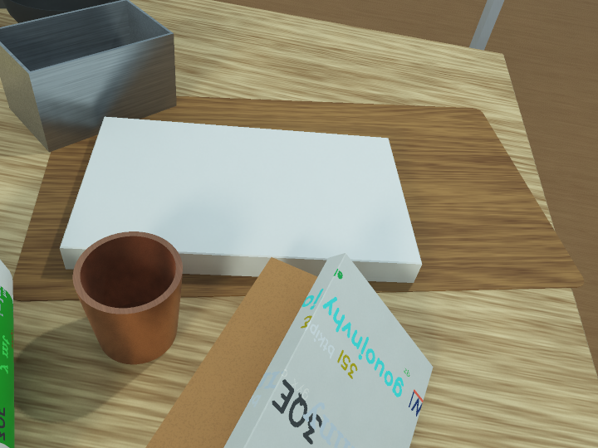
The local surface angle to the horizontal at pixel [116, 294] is 85°.
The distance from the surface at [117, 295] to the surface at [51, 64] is 0.236m.
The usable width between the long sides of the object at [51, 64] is 0.065m.
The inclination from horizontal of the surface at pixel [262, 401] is 47°.
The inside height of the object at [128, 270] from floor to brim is 0.055m.
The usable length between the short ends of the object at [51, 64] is 0.112m.
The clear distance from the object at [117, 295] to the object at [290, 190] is 0.019m.
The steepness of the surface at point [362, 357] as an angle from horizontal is 42°.
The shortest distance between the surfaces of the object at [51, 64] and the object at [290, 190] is 0.009m.
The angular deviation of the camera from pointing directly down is 44°.
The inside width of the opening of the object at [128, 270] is 0.047m.
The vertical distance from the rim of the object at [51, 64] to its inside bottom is 0.066m.
